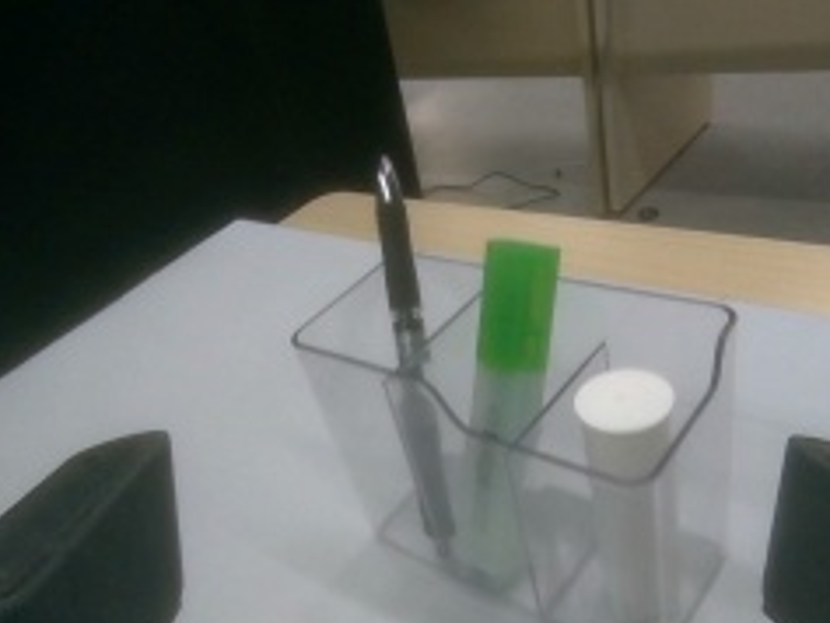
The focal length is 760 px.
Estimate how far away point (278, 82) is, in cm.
111.6
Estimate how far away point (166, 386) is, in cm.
45.0
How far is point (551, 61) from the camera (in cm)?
171.8
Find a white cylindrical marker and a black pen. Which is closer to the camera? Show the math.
White cylindrical marker: at (628, 397), depth ≈ 21.0 cm
Black pen: at (400, 271), depth ≈ 27.4 cm
Comparison: 21.0 < 27.4
Closer to the camera: white cylindrical marker
